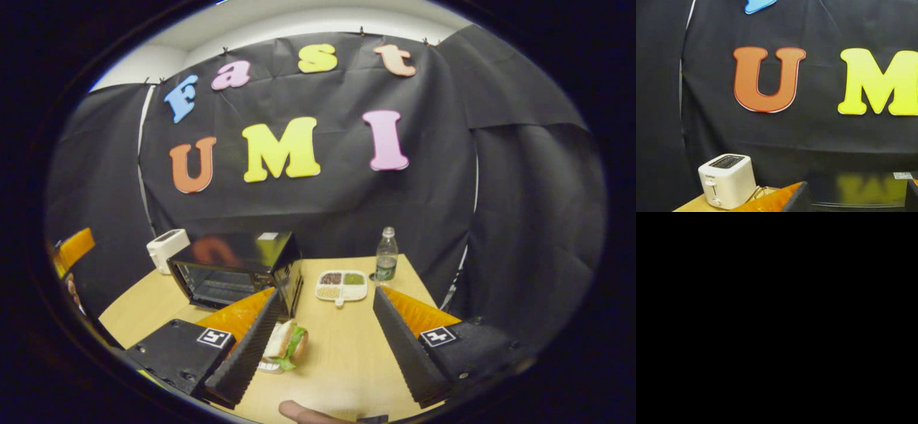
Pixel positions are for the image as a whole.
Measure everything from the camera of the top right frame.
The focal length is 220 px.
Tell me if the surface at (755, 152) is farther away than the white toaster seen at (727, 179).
yes
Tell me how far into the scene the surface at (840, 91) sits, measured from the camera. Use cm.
79.0 cm
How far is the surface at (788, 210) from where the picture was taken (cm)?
11.1 cm
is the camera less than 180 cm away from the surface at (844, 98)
yes
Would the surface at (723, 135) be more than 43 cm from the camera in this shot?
yes
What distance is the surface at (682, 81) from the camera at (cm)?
97.2 cm
